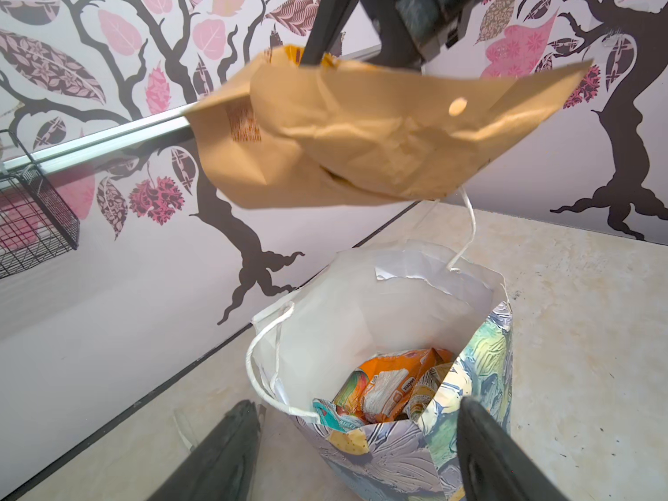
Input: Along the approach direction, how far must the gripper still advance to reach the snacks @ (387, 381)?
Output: 0.188 metres
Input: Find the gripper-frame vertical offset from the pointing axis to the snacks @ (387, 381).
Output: 0.205 metres down
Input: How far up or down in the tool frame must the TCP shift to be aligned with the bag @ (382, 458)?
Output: 0.110 metres down
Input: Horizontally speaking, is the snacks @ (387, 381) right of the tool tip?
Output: yes
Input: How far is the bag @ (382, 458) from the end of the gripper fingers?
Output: 0.123 metres
